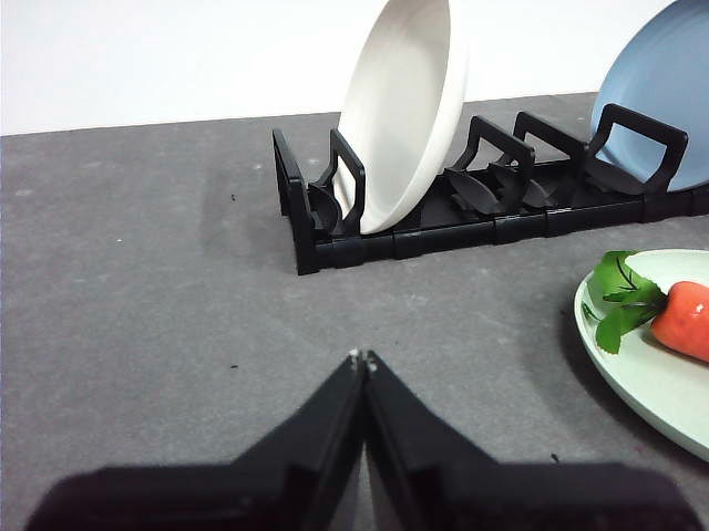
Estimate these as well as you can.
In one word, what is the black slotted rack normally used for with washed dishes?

Drying

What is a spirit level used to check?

A spirit level is used to check whether a surface is perfectly horizontal or vertical.

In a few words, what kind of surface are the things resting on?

A flat, dark grey surface

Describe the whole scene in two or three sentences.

A black rack stands on a dark grey surface, holding a white plate and a light blue plate upright. At the right edge, a pale plate carries an orange-red item with green leaves. The dark jaws of a gripper reach in from the bottom of the view.

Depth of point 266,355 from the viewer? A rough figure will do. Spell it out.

thirty-one centimetres

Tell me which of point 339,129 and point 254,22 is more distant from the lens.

point 254,22

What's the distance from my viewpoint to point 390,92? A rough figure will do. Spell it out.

forty-four centimetres

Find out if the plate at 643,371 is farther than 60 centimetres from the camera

no

